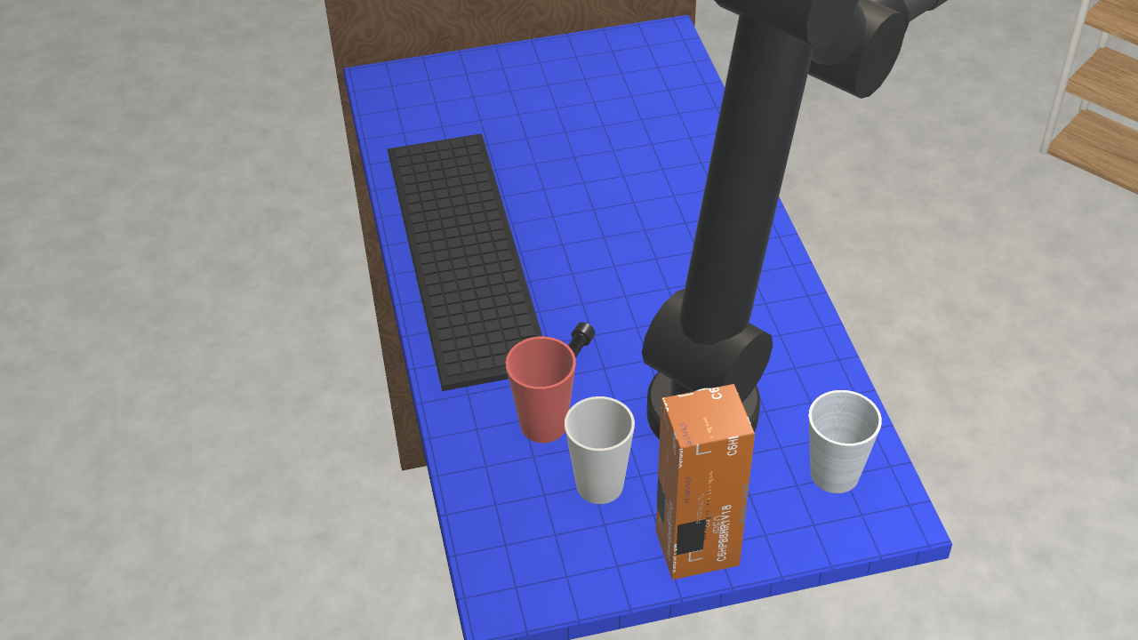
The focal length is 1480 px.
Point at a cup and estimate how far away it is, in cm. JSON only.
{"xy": [599, 432], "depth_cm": 159.8}
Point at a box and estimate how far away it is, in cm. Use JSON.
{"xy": [702, 480], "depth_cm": 141.9}
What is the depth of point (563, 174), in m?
1.974
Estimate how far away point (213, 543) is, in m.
2.724
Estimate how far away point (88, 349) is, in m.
3.062
